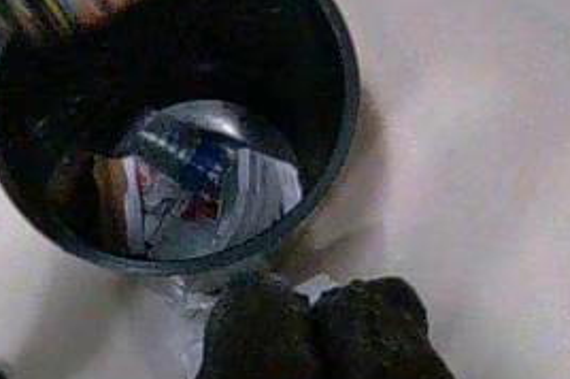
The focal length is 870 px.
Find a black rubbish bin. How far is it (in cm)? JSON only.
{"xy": [243, 28], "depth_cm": 70.4}
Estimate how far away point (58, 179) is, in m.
0.679
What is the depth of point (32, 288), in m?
0.775
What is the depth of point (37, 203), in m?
0.602
